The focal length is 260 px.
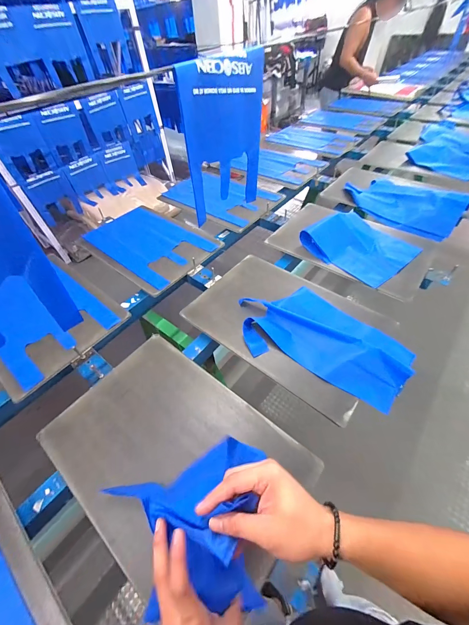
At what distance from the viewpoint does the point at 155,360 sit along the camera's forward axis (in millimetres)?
777

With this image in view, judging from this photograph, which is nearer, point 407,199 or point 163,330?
point 163,330

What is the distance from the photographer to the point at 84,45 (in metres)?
1.903

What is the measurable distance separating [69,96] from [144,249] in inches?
71.84

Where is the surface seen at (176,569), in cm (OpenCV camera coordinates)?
(-6.0, 26.4, 26.7)

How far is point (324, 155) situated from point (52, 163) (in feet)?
7.066

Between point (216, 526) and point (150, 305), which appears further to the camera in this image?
point (150, 305)

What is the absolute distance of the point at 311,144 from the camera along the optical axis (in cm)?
190.7

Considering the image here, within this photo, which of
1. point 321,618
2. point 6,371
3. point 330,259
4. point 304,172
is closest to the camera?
point 321,618

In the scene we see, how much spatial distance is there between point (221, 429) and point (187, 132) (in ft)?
2.474

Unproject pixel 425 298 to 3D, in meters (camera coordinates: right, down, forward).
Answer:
(1.264, -0.091, 1.723)

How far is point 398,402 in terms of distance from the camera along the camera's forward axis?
1.523 m

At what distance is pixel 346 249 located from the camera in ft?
3.439

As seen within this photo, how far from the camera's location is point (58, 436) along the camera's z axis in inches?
26.03

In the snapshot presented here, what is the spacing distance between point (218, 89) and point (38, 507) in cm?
112.2

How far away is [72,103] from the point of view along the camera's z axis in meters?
2.013

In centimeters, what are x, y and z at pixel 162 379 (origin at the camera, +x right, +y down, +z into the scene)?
(-20.7, 19.3, 74.4)

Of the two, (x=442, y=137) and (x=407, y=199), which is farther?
(x=442, y=137)

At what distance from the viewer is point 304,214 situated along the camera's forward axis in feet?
4.106

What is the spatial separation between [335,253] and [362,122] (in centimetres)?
195.9

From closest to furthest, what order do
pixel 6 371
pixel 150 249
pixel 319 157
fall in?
1. pixel 6 371
2. pixel 150 249
3. pixel 319 157

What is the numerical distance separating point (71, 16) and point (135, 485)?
9.322 ft

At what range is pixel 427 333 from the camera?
65.92 inches
